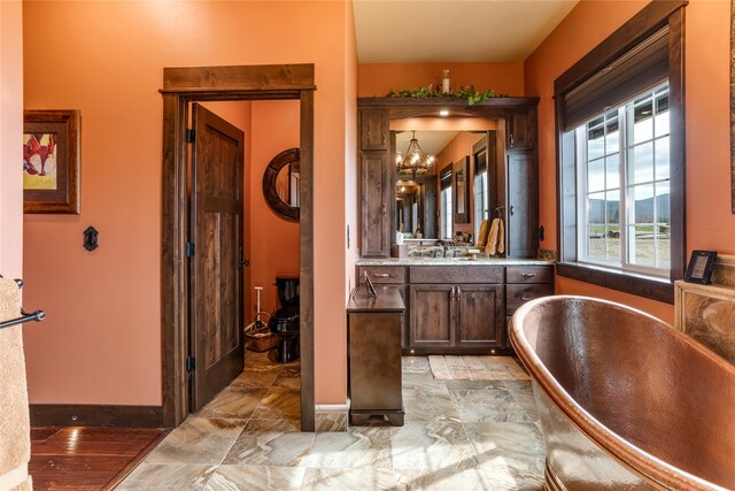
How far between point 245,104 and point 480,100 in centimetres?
245

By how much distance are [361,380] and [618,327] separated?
1420 mm

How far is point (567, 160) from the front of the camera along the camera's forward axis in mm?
3195

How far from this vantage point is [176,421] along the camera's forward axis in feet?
7.38

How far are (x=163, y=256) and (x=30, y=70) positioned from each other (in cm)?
140

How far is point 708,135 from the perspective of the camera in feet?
5.92

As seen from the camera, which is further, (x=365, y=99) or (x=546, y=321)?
(x=365, y=99)

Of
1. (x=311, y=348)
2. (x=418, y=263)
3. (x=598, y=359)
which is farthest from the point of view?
(x=418, y=263)

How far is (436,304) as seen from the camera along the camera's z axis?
11.4ft

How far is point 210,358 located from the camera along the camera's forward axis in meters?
2.61

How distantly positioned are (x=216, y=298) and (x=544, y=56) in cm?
364

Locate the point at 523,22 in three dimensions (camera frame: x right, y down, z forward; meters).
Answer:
(1.37, -1.96, 3.21)

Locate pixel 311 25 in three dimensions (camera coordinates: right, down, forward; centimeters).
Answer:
(-34, -133, 221)

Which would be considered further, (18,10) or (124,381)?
(124,381)

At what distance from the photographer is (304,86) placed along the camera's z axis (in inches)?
86.5

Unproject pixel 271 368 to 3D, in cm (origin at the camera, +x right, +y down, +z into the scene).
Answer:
(-86, 110, 325)

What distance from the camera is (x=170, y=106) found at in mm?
2234

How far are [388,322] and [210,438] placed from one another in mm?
1244

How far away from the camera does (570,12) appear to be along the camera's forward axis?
3016 mm

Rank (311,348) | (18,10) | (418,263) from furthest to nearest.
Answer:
(418,263) → (311,348) → (18,10)

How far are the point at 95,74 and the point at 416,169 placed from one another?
2919mm

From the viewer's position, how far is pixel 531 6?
2.98 meters

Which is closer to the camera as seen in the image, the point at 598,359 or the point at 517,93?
the point at 598,359
